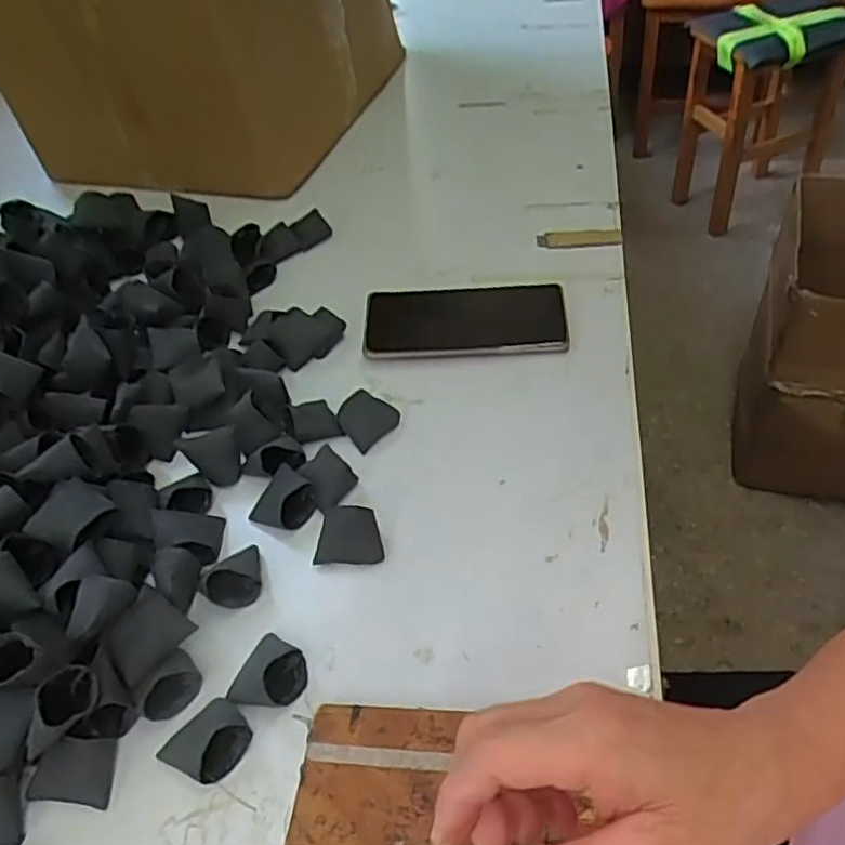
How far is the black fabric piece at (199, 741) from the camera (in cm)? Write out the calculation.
Edge pixels: (178, 771), (240, 709)
Actual size across the line of sight ≈ 4.6 cm
Size in pixels = √((240 − 178)² + (771 − 709)²) = 88 px
Focal length ≈ 710 px
Distance from the camera = focal length × actual size / size in pixels = 710 × 4.6 / 88 = 37.1 cm
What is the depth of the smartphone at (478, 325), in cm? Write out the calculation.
Edge pixels: (364, 327), (567, 317)
Actual size across the line of sight ≈ 16.3 cm
Size in pixels = √((567 − 364)² + (327 − 317)²) = 203 px
Distance from the camera = focal length × actual size / size in pixels = 710 × 16.3 / 203 = 57.0 cm
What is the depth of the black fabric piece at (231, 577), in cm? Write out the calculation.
Edge pixels: (239, 551), (239, 608)
Actual size across the line of sight ≈ 3.5 cm
Size in pixels = 608 − 551 = 57 px
Distance from the camera = focal length × actual size / size in pixels = 710 × 3.5 / 57 = 43.6 cm
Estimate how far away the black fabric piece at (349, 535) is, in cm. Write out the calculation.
Edge pixels: (314, 554), (385, 555)
Actual size across the line of sight ≈ 4.5 cm
Size in pixels = √((385 − 314)² + (555 − 554)²) = 71 px
Distance from the camera = focal length × actual size / size in pixels = 710 × 4.5 / 71 = 45.0 cm
